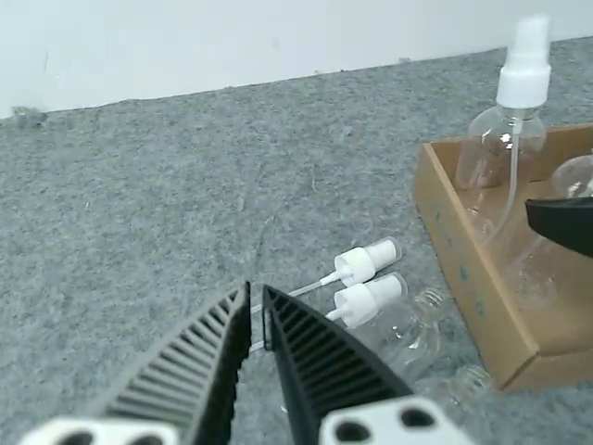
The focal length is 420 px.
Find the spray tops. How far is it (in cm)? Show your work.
Pixel: (366, 262)
Opposite edges: (338, 256), (352, 284)
Size in pixels = sqrt((352 - 338)^2 + (284 - 256)^2) = 31 px
Real size ≈ 2.1 cm
Distance from the camera = focal length * real size / size in pixels = 420 * 2.1 / 31 = 28.5 cm
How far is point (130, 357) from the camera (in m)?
0.26
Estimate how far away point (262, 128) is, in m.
0.41
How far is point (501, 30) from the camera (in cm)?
46.5
